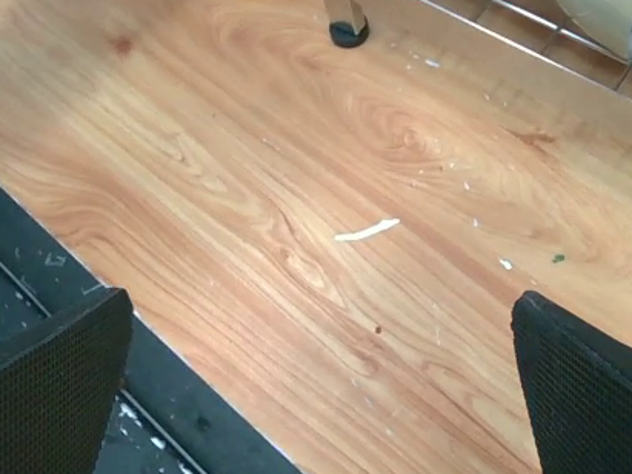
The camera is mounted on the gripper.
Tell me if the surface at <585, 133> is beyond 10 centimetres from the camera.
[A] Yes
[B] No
A
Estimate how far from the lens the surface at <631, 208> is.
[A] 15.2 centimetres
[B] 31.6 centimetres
B
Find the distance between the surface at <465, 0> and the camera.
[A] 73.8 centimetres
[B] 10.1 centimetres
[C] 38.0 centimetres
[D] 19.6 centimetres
C
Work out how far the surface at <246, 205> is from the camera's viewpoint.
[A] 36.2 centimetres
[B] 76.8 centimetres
A
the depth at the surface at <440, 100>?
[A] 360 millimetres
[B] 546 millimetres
A
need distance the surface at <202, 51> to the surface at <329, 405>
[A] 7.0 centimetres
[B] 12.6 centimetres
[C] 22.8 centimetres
C
